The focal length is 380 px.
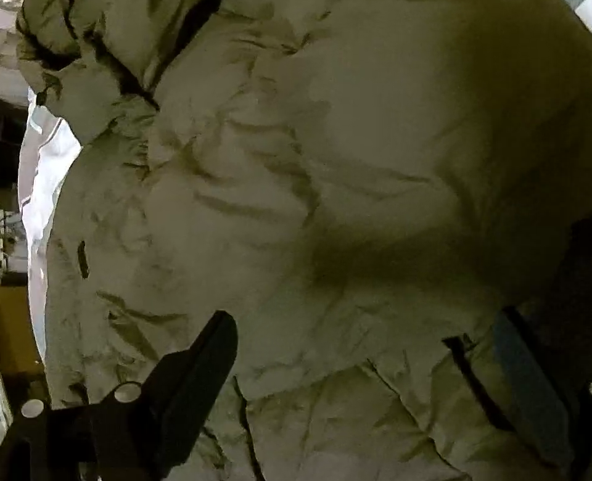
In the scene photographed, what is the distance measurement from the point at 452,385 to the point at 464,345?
0.78 inches

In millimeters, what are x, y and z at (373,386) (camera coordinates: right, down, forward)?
(37, 75, 180)

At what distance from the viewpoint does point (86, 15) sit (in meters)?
0.33

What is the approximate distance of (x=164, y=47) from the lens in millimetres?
268

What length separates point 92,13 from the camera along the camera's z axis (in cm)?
32.6

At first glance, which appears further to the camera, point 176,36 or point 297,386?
point 176,36

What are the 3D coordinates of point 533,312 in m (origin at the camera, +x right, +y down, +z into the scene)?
(0.095, 0.031, 0.131)

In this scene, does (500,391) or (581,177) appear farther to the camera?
(500,391)

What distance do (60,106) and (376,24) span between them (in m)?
0.38

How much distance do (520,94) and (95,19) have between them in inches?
16.95

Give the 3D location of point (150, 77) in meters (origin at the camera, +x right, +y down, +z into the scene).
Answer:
(-0.128, -0.132, 0.283)

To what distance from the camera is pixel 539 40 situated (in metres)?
0.10

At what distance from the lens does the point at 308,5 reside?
150mm

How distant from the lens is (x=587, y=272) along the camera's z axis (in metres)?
0.12

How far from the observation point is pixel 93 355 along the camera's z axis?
0.38 m

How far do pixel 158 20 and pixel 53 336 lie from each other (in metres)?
0.45

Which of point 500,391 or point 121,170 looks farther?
point 121,170

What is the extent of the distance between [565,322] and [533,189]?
0.200 feet

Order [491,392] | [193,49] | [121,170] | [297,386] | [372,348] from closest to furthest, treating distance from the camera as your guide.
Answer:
1. [491,392]
2. [372,348]
3. [297,386]
4. [193,49]
5. [121,170]

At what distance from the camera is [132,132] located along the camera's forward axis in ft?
1.05

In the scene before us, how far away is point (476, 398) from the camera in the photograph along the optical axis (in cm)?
14.0

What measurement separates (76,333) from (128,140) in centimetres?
25.2

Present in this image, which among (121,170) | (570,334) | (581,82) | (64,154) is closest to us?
(581,82)
